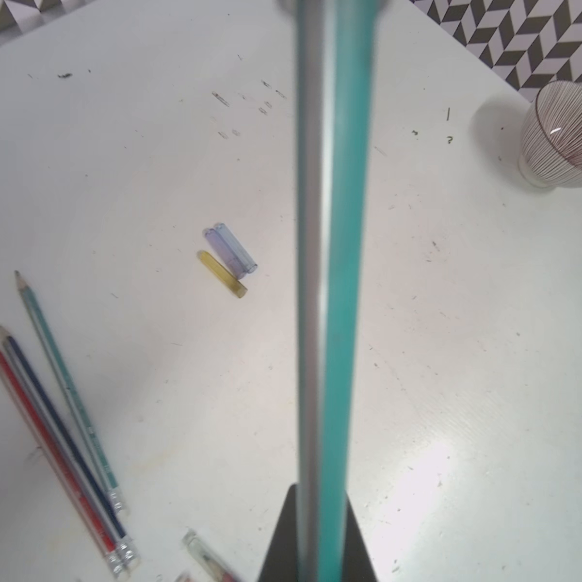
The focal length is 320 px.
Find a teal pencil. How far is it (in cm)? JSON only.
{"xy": [79, 413], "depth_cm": 22.7}
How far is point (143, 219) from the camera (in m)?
0.279
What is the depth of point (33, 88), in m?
0.296
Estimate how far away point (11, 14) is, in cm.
30.4
